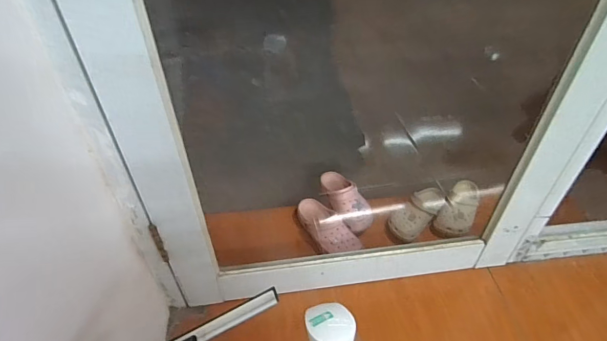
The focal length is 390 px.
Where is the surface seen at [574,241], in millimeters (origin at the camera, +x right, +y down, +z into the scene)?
(721, 189, 1052)

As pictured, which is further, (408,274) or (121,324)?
(408,274)

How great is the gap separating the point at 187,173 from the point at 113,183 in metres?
0.122

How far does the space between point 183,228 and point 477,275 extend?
747 millimetres

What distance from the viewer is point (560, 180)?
2.717ft

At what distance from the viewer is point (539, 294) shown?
982 millimetres

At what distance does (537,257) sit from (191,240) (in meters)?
0.883

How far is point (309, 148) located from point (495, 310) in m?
1.162

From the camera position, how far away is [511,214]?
0.890 m

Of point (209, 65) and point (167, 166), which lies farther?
point (209, 65)

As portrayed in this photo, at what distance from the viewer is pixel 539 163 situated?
821mm

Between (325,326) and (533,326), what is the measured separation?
0.767 m

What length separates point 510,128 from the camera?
185.8 centimetres

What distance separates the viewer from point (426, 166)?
175.2cm

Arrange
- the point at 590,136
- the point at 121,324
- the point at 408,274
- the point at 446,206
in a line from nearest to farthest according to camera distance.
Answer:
the point at 121,324 < the point at 590,136 < the point at 408,274 < the point at 446,206

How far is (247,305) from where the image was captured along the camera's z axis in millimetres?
399

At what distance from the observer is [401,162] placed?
179.6 centimetres

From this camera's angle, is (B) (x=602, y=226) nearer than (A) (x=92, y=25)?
No

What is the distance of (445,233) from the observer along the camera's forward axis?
1279 mm

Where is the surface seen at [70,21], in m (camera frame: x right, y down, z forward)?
(-0.277, -0.177, 0.472)

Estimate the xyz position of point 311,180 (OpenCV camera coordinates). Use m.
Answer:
(0.034, 0.046, 1.709)

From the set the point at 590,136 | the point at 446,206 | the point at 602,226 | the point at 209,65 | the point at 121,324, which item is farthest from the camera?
the point at 209,65

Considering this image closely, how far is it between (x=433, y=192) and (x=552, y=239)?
394 millimetres
